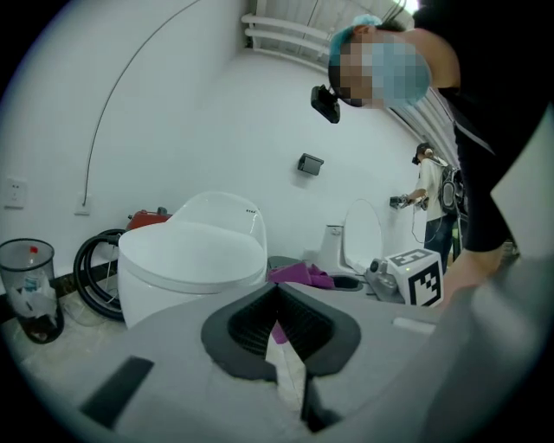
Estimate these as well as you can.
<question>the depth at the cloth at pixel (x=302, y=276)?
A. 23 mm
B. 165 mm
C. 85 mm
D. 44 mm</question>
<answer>B.</answer>
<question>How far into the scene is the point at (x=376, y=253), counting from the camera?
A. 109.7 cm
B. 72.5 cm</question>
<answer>B.</answer>
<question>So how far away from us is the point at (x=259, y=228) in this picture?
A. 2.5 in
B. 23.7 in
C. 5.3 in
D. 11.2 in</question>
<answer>B.</answer>
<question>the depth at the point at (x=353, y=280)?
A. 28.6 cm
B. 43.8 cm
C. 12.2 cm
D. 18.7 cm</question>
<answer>D.</answer>
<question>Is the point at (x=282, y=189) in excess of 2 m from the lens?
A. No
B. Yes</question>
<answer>A.</answer>
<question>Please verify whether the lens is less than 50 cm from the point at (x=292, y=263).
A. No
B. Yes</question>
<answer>A.</answer>
